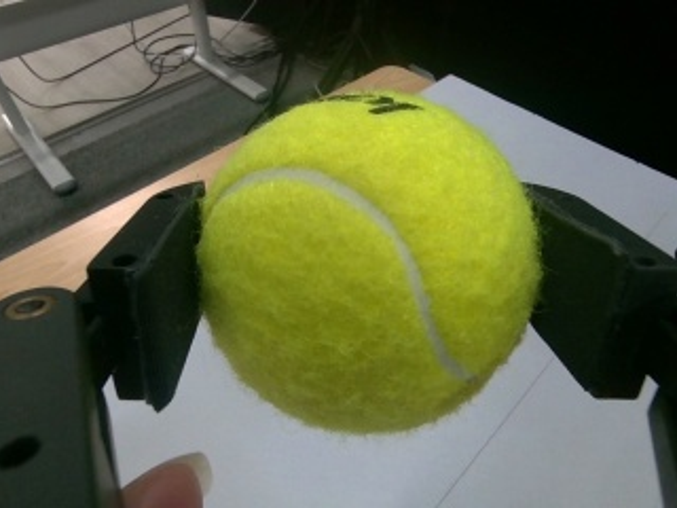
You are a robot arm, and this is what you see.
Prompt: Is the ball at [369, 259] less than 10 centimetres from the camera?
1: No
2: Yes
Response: 2: Yes

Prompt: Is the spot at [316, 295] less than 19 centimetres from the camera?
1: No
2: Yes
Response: 2: Yes

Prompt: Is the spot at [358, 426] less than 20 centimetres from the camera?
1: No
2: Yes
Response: 2: Yes

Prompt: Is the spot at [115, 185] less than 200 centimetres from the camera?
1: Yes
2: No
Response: 1: Yes

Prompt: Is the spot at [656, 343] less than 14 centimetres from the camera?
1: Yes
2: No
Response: 1: Yes

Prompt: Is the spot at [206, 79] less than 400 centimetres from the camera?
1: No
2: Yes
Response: 2: Yes

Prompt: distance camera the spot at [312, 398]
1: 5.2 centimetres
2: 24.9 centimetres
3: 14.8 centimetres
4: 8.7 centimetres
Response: 4: 8.7 centimetres

